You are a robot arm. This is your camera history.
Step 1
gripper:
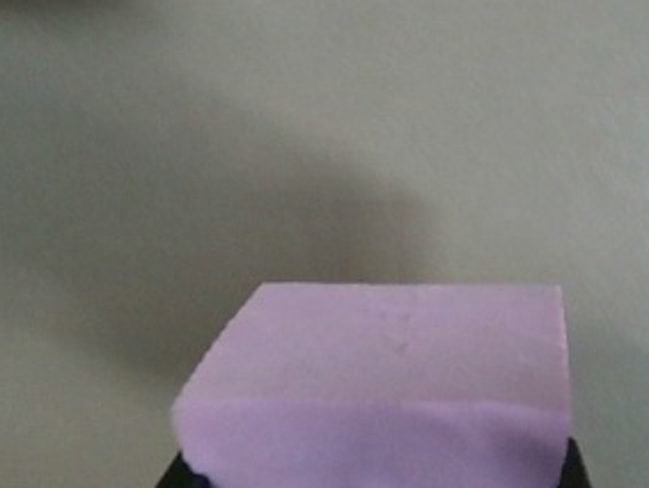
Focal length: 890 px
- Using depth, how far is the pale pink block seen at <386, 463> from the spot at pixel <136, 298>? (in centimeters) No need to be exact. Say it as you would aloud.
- thirteen centimetres
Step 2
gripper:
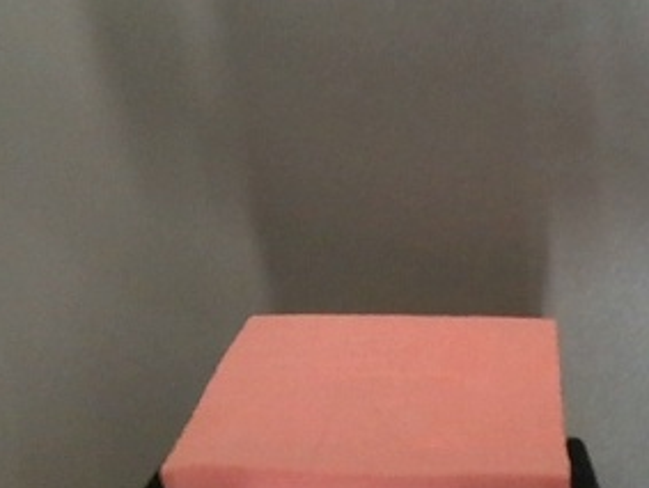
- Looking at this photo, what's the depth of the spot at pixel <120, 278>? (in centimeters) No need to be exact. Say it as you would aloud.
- twenty-four centimetres
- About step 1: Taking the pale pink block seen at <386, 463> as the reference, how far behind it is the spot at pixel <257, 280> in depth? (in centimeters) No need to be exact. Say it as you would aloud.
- eleven centimetres
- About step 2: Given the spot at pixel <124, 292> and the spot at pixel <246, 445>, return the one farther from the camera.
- the spot at pixel <124, 292>
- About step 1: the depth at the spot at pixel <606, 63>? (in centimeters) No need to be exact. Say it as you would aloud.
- twenty-three centimetres
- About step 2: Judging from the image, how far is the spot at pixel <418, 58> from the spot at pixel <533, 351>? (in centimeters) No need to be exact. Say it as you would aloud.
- seven centimetres
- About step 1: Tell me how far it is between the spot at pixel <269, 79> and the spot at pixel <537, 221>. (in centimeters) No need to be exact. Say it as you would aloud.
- eight centimetres
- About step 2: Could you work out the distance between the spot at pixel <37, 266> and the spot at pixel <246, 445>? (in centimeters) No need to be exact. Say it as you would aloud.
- thirteen centimetres
